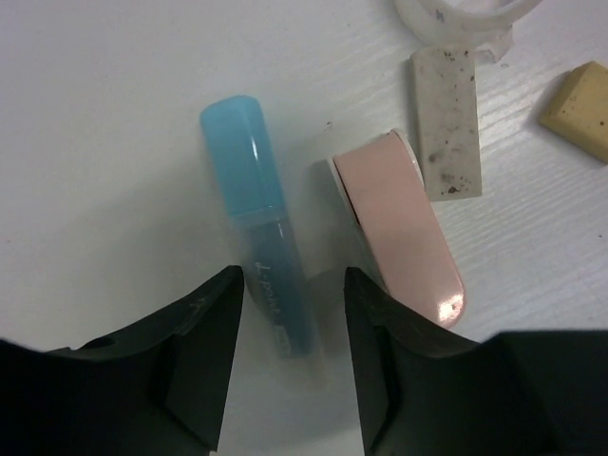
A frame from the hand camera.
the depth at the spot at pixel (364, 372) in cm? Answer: 9.7 cm
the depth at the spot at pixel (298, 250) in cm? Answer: 15.1 cm
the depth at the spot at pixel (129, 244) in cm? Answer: 15.8 cm
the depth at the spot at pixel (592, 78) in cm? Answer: 12.3 cm
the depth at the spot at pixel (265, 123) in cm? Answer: 14.5 cm
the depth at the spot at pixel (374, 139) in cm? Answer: 14.2 cm
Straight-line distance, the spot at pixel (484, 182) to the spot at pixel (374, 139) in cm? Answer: 4.5 cm
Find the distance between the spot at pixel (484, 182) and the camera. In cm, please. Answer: 14.1 cm
